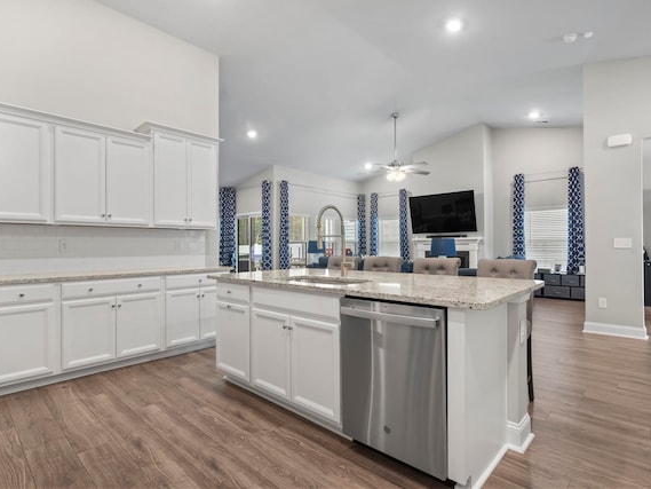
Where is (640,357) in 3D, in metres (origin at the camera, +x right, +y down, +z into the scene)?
(3.13, 1.13, 3.39)

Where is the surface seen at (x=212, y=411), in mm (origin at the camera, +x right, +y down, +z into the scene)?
(-773, 1147, 2475)

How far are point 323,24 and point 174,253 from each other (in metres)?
3.25

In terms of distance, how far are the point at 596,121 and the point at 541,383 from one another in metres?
3.59

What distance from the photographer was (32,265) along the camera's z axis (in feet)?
11.0

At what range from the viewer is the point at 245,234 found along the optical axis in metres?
10.7

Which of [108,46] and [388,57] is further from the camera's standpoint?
[388,57]

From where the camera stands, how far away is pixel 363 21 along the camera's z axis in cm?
417

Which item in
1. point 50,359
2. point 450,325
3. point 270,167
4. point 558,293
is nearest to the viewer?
point 450,325

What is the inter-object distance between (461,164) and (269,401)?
7.45 m

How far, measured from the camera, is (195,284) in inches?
152

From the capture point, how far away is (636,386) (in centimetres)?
270

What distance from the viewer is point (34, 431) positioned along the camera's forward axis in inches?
89.5

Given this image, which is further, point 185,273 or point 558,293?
point 558,293

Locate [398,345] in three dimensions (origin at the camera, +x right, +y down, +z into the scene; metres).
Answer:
(0.36, 0.49, 1.73)

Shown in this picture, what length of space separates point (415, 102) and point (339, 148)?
96.1 inches

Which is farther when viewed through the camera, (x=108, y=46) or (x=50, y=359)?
(x=108, y=46)

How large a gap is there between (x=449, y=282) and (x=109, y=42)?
4103 millimetres

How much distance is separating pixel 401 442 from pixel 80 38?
450 cm

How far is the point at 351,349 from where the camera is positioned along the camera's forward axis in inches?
76.5

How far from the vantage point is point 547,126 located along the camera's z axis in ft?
24.5

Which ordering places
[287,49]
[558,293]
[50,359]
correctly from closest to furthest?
1. [50,359]
2. [287,49]
3. [558,293]

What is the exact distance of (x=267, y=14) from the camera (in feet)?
12.9
